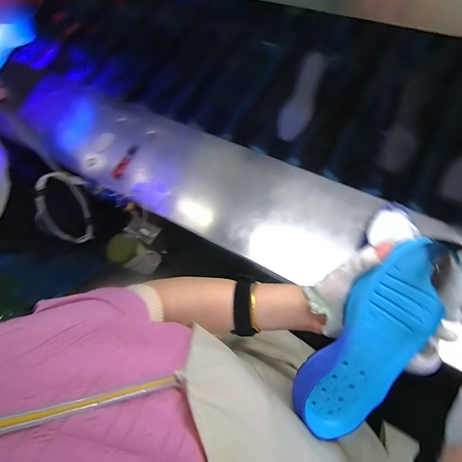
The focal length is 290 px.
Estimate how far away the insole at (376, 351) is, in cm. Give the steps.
Edge pixels: (443, 246), (305, 425)
Actual size ~ 23.9 cm
Size in pixels = sqrt((443 - 305)**2 + (425 - 246)**2) = 226 px
Distance from the camera = focal length * actual size / size in pixels = 290 * 23.9 / 226 = 30.7 cm
